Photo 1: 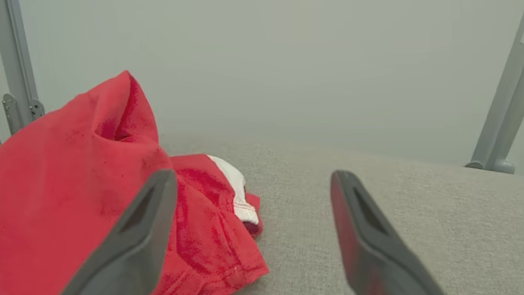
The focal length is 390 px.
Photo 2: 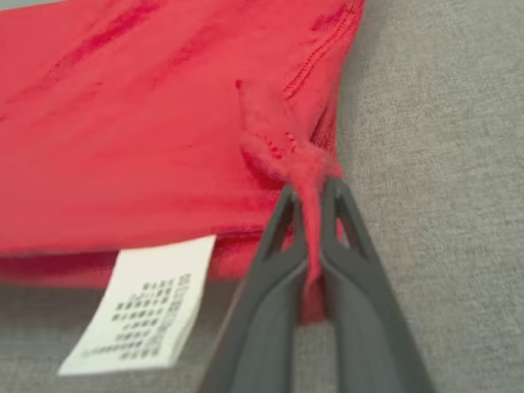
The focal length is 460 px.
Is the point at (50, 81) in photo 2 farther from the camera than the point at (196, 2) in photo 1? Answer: no
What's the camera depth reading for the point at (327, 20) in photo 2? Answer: 8.7 inches
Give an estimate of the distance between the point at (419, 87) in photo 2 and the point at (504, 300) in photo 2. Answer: 4.1 inches
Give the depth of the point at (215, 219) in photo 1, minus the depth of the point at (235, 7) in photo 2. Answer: 1.9 inches
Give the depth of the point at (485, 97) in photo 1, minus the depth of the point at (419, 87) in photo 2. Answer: 20.6 inches
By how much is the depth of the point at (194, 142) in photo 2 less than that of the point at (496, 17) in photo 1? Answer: 18.7 inches
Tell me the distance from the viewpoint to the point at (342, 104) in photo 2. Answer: 8.3 inches
